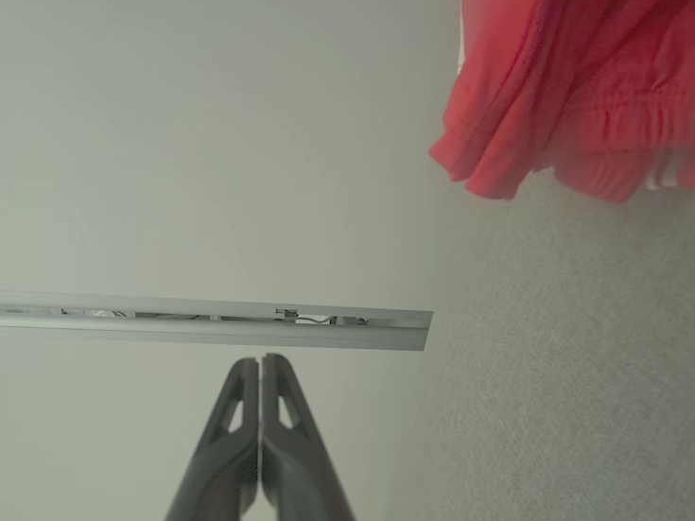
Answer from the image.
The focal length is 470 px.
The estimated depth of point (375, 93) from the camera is sixty-five centimetres.
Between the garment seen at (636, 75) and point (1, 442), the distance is ninety-eight centimetres.
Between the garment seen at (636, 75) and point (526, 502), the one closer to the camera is the garment seen at (636, 75).
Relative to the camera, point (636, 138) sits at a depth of sixteen centimetres.
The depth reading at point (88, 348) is sixty-nine centimetres.
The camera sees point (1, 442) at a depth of seventy-one centimetres.
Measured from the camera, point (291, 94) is sixty-three centimetres away.
